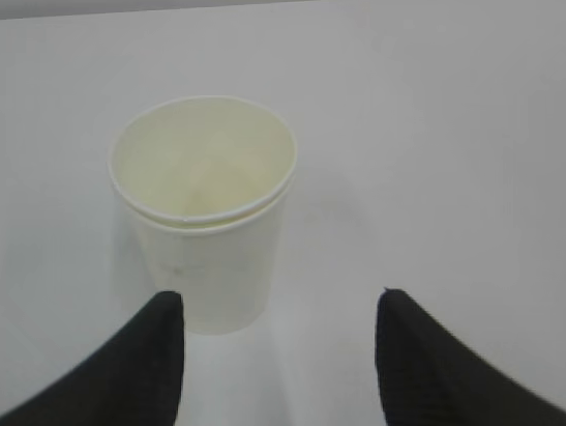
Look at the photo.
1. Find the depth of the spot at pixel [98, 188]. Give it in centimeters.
Looks like 29.2 centimeters.
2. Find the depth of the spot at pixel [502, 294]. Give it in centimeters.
Looks like 24.9 centimeters.
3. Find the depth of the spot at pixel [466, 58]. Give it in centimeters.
Looks like 41.6 centimeters.
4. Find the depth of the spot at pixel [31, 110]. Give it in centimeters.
Looks like 34.4 centimeters.
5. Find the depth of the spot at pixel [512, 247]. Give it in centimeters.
Looks like 27.1 centimeters.
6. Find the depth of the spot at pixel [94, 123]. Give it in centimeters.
Looks like 33.6 centimeters.
